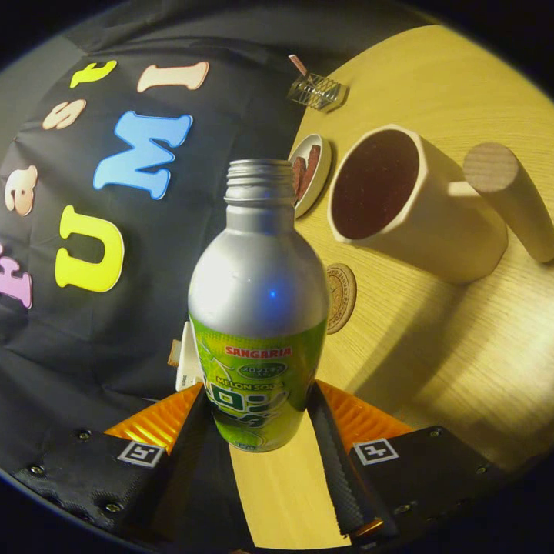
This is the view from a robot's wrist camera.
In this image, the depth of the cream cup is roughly 8.4cm.
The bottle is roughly 5.5cm across.
